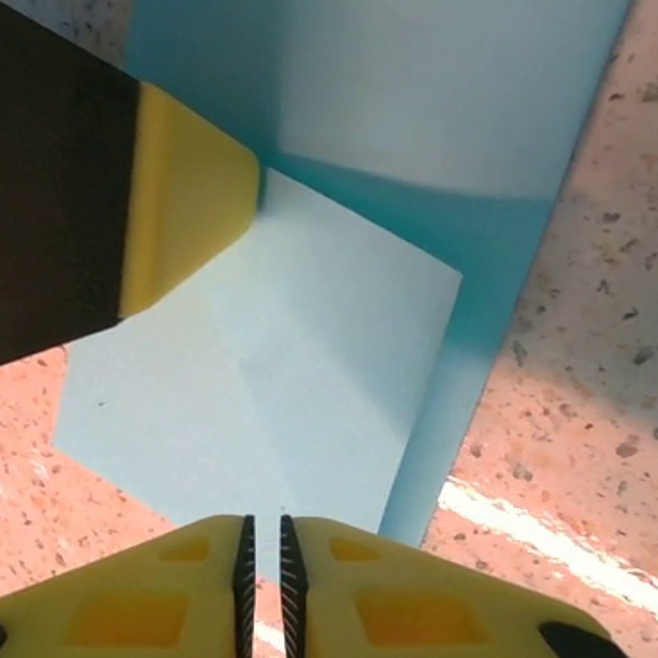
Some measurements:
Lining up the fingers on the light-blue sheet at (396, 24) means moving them 0.023 meters right and 0.059 meters up.
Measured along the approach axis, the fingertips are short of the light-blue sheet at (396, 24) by 0.066 meters.
